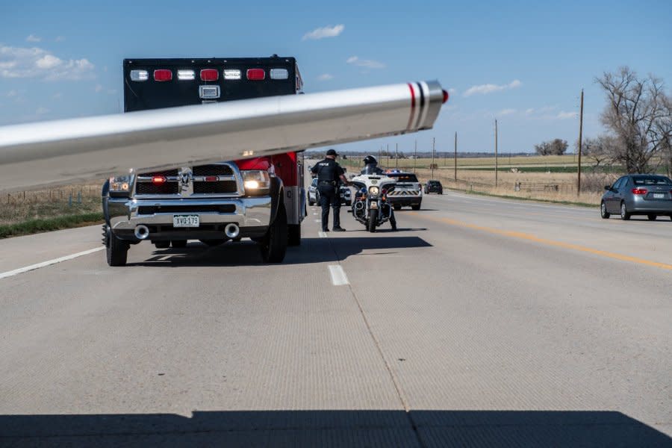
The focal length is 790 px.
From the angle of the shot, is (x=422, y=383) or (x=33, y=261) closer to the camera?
(x=422, y=383)

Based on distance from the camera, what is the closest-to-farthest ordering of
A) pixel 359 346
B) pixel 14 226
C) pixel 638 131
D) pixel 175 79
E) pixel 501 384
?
pixel 501 384, pixel 359 346, pixel 175 79, pixel 14 226, pixel 638 131

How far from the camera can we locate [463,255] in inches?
527

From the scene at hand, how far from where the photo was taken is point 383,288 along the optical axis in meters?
9.47

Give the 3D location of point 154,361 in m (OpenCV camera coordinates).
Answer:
(-1.33, 1.01, 5.81)

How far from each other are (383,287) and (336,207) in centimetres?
994

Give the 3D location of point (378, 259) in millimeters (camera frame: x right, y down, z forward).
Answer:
(686, 577, 12867)

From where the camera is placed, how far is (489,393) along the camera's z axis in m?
4.93

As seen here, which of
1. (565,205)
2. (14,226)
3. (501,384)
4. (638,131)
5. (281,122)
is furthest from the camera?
(638,131)

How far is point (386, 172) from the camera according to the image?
35.3 m

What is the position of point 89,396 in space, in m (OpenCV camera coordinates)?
(-1.52, 1.07, 4.89)

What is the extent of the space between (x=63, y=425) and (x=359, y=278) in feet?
20.8

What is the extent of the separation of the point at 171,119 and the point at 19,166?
538mm

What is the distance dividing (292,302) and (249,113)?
5995 mm

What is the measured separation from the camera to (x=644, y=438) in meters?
4.09

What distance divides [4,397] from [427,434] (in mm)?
2625

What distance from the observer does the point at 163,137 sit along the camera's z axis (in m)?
2.59

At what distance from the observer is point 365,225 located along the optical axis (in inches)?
789

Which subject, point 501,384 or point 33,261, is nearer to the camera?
point 501,384

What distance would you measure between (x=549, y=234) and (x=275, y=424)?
15.6 metres

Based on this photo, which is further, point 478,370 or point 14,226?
point 14,226

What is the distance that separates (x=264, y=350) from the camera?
241 inches

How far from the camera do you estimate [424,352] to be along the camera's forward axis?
604cm
